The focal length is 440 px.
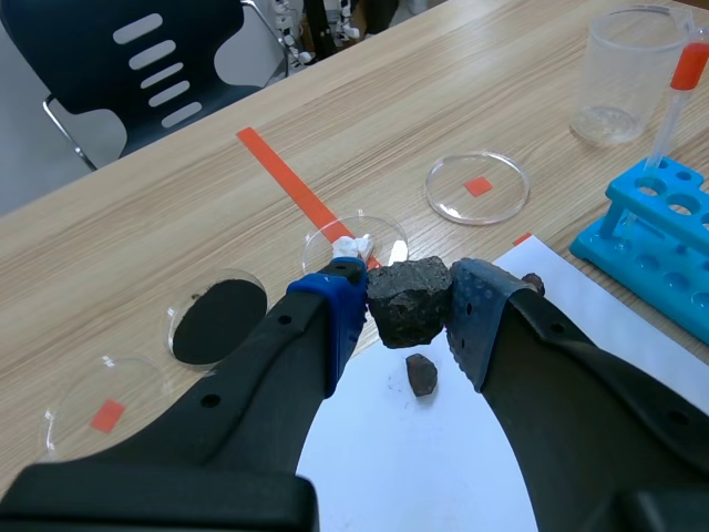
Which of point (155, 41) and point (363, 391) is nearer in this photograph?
point (363, 391)

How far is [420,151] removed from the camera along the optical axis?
443mm

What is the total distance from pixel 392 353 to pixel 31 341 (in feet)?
1.015

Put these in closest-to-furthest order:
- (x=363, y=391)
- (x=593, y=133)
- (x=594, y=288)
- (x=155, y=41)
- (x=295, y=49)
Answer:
1. (x=363, y=391)
2. (x=594, y=288)
3. (x=593, y=133)
4. (x=155, y=41)
5. (x=295, y=49)

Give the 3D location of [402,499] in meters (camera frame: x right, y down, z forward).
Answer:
(0.027, 0.135, 0.259)

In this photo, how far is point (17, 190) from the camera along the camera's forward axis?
93.7 centimetres

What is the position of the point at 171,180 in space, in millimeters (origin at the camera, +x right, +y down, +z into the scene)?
(-204, -102, 474)

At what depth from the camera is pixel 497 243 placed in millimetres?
360

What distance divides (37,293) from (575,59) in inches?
24.54

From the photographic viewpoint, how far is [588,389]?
0.079 m

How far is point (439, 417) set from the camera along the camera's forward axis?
284 mm

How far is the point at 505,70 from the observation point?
1.671ft

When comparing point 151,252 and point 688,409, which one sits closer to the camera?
point 688,409

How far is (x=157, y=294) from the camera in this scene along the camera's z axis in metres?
0.381

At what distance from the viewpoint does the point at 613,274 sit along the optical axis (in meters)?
0.319

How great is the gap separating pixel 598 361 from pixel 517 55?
21.50 inches

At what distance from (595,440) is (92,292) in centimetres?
42.5

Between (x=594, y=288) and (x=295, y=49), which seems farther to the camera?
(x=295, y=49)

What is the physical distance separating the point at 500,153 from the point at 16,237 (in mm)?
506

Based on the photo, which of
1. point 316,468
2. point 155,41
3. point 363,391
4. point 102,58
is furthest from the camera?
point 155,41

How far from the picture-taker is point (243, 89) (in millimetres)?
1133

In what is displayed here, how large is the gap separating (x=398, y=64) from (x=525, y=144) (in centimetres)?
21.6

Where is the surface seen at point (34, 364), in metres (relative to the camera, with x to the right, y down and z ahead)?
(-0.267, 0.075, 0.355)
